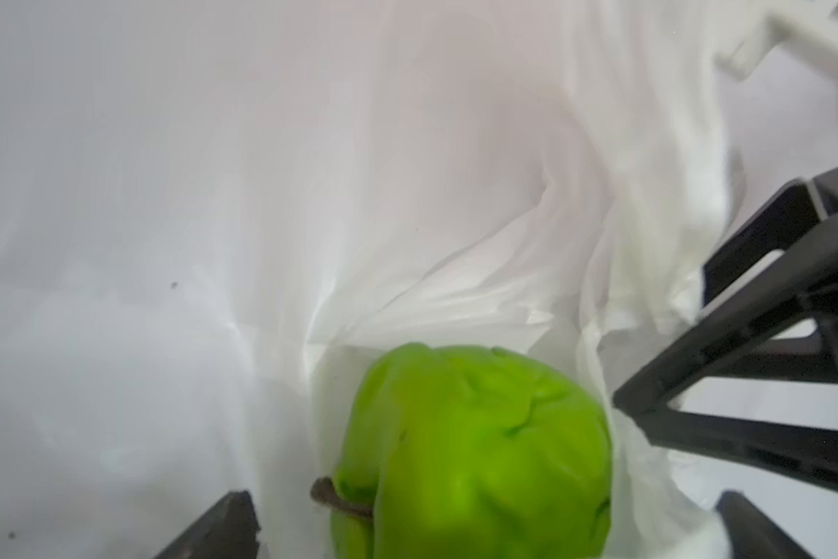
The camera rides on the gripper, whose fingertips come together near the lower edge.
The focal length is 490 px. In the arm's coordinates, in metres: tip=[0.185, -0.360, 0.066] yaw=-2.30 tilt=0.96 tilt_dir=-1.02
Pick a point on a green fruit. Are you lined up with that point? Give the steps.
Green fruit: at (455, 549)
Spot straight below the gripper: (480, 528)
Offset right in the image ≈ -0.005 m
Offset up in the image ≈ -0.003 m
Image right, in the arm's axes = (cos(yaw), sin(yaw)) = (cos(-2.30), sin(-2.30)) = (-0.666, -0.746)
Image up, in the arm's axes = (-sin(yaw), cos(yaw)) = (0.746, -0.666)
Move = offset right * image right + offset up * image up = -0.005 * (-0.666, -0.746) + (-0.003) * (0.746, -0.666) = (0.001, 0.006) m
Target = tip + move = (0.185, -0.360) + (0.001, 0.006) = (0.186, -0.354) m
Distance to move = sqrt(0.001^2 + 0.006^2) = 0.006 m
Lined up (within 0.02 m)? 0.006 < 0.02, so yes
